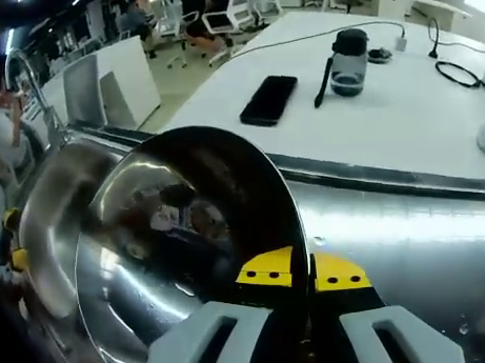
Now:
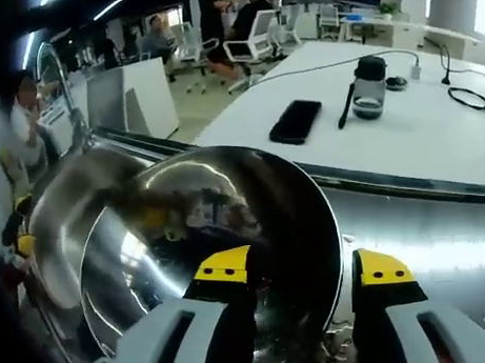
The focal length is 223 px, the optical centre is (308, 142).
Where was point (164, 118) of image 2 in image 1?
[145, 97]
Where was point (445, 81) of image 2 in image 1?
[432, 54]
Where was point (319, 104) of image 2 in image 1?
[294, 80]
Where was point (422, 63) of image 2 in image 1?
[408, 34]
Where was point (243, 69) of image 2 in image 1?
[224, 40]
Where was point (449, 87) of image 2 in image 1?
[437, 61]
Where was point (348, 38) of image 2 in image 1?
[332, 6]
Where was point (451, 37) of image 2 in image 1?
[440, 8]
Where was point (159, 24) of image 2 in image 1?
[137, 2]
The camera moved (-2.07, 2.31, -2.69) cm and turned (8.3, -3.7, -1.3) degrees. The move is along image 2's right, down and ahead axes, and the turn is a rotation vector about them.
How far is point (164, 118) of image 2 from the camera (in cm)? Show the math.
Same point in image 1: (145, 97)
Lens distortion: too large to triangulate
Depth ≈ 177.4 cm
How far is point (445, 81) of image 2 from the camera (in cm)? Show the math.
Same point in image 1: (432, 54)
Lens distortion: too large to triangulate
Depth ≈ 67.8 cm
